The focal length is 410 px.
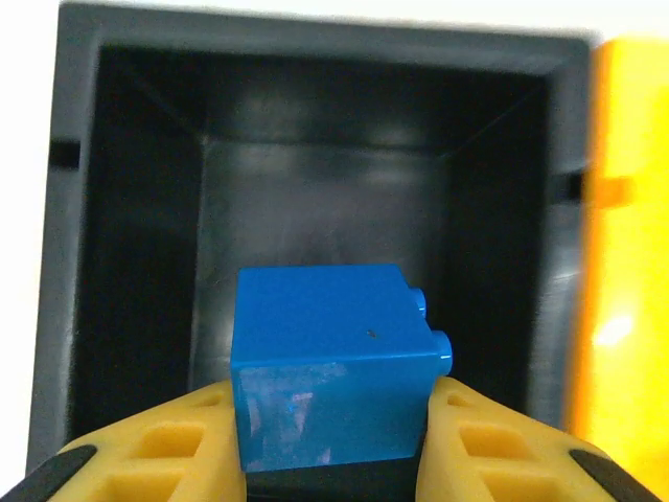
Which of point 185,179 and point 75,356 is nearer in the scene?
point 75,356

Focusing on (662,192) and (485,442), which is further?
(662,192)

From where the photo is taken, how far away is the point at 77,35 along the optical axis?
97 millimetres

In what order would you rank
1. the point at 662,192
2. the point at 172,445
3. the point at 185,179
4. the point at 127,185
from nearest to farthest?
the point at 172,445
the point at 662,192
the point at 127,185
the point at 185,179

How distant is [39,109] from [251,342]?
15.8cm

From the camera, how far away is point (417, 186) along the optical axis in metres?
0.17

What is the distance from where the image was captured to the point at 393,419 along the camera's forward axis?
0.239ft

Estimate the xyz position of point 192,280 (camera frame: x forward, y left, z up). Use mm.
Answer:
(166, 54, -11)

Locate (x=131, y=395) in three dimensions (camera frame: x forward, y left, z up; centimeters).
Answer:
(12.6, 6.1, -4.4)

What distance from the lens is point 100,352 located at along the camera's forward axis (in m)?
0.11

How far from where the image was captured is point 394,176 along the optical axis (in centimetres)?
16.7

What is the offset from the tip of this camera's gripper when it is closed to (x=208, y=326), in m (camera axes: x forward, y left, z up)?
(0.075, 0.050, 0.005)

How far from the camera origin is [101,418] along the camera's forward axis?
0.364 feet

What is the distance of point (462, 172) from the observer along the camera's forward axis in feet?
0.50

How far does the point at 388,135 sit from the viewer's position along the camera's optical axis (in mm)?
151

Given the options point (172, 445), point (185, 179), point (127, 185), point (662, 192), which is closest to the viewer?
point (172, 445)

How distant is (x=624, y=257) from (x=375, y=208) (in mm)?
89

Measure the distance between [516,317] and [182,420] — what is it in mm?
88

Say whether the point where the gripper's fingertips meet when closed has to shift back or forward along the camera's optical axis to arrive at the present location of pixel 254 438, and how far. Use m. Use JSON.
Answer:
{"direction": "back", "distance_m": 0.028}

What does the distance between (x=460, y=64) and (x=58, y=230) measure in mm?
105

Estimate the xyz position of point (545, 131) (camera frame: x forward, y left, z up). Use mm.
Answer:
(103, -55, 31)

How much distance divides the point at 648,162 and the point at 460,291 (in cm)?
7.1

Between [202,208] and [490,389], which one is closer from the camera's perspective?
[490,389]

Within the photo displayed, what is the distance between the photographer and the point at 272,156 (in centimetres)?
16.7

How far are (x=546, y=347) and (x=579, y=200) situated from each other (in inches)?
1.47

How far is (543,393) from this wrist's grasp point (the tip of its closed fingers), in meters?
0.05

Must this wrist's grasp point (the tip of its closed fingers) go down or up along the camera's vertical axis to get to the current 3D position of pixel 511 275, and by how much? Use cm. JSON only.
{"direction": "up", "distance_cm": 2.8}
